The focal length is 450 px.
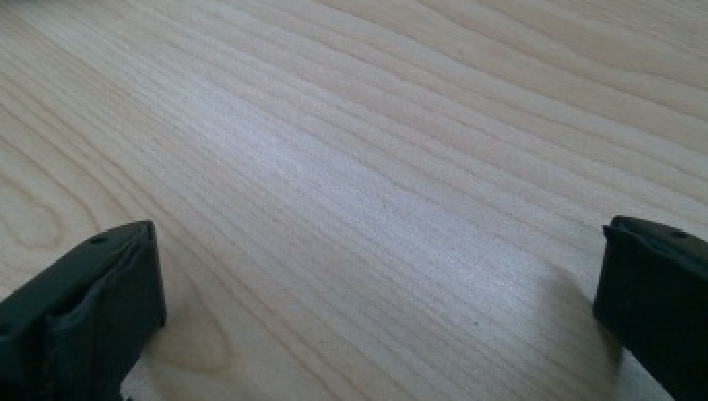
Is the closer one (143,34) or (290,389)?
(290,389)

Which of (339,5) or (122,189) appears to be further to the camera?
(339,5)

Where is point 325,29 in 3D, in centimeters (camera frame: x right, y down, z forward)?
(-0.9, -5.1, 13.5)

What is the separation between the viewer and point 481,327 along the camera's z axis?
3.79 inches

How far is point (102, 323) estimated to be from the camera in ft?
0.20

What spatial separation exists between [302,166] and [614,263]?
7.0cm

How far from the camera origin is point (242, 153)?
0.11 m

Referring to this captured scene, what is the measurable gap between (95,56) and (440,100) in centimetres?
10.0

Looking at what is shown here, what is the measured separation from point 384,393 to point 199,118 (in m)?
0.08

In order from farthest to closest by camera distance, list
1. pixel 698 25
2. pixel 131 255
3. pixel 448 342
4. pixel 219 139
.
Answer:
pixel 698 25
pixel 219 139
pixel 448 342
pixel 131 255

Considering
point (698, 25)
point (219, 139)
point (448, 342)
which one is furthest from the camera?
point (698, 25)

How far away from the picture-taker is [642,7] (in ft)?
0.47

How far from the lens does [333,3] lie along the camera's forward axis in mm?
140

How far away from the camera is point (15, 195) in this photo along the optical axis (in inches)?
4.20

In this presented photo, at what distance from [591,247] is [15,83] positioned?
0.16 m

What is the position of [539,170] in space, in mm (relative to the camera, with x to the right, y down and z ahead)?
(47, -8, 115)

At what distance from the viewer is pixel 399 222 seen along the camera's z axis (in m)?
0.11

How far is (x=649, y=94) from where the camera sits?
0.13 metres

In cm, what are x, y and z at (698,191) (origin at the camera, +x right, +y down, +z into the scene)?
(8.6, -0.2, 11.3)

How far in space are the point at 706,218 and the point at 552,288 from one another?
0.04 meters

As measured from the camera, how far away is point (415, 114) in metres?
0.12

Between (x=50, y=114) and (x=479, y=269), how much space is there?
0.12 m

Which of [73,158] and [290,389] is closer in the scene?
[290,389]
